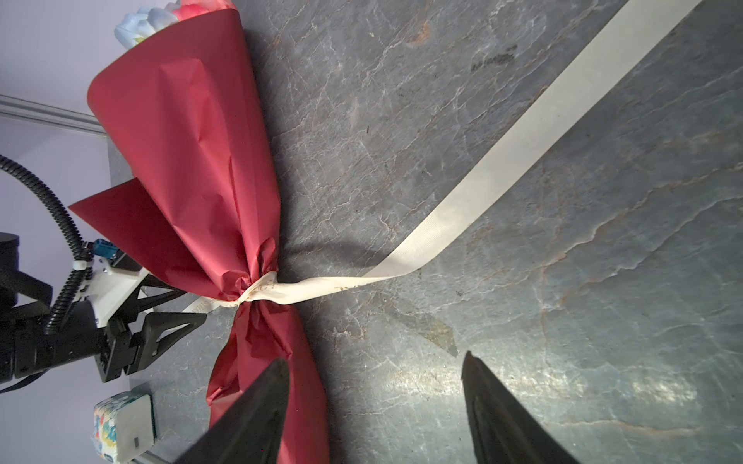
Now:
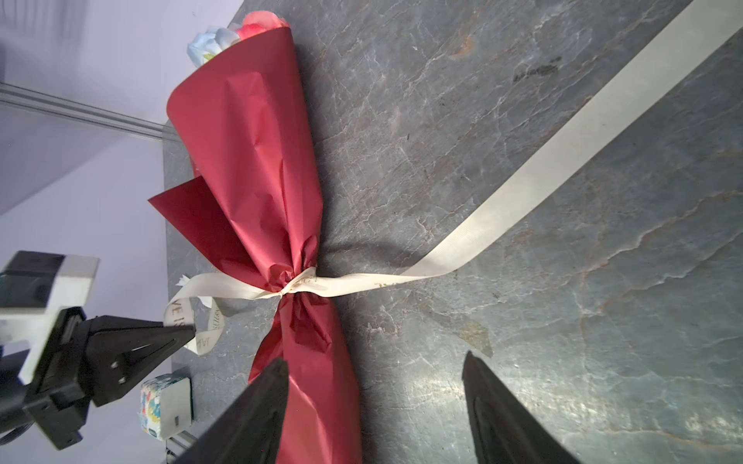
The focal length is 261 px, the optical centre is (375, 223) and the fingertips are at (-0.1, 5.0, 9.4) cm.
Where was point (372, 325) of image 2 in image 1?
[338, 329]
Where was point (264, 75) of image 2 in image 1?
[206, 63]
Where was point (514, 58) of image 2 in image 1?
[471, 46]
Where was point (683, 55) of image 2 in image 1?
[632, 44]
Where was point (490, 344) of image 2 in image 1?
[455, 343]
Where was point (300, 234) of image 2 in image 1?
[256, 237]
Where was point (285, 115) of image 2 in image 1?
[232, 107]
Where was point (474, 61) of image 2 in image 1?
[432, 49]
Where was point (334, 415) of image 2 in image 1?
[296, 425]
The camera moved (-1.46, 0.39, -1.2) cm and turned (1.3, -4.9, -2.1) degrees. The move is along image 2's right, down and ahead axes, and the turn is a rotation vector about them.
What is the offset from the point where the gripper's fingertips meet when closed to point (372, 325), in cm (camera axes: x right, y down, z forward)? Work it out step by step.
In image 1: (338, 329)
Lens distortion: small
Without the rotation = (338, 329) rotated by (-1.3, 4.9, 2.1) degrees = (356, 334)
Disparity in x = 356 − 372 = -16 px
Pixels from centre = 356 − 375 = -19 px
Depth = (focal length × move right − pixels from centre × move ahead) ÷ disparity = (261 × (-1.46) − (-19) × (-1.2)) ÷ (-16) = (-381.06 − 22.8) ÷ (-16) = -403.86 ÷ (-16) = 25.2 cm
Right of the camera ≈ -0.3 cm
Down from the camera ≈ 9.3 cm
From the fingertips = (right, down, depth) − fingertips = (-0.3, 9.3, 25.2) − (-0.1, 5.0, 9.4) = (-0.2, 4.3, 15.8) cm
If I closed now, would that point be between the fingertips? no
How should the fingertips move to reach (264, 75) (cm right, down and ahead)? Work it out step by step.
In image 1: (206, 63)
Lens distortion: small
Without the rotation = (206, 63) rotated by (-1.3, 4.9, 2.1) degrees = (243, 73)
Disparity in x = 243 − 264 = -21 px
Pixels from centre = 243 − 375 = -132 px
Depth = (focal length × move right − pixels from centre × move ahead) ÷ disparity = (261 × (-1.46) − (-132) × (-1.2)) ÷ (-21) = (-381.06 − 158.4) ÷ (-21) = -539.46 ÷ (-21) = 25.7 cm
Right of the camera ≈ -10.9 cm
Down from the camera ≈ -13.6 cm
From the fingertips = (right, down, depth) − fingertips = (-10.9, -13.6, 25.7) − (-0.1, 5.0, 9.4) = (-10.8, -18.6, 16.3) cm
If I closed now, would that point be between the fingertips? no
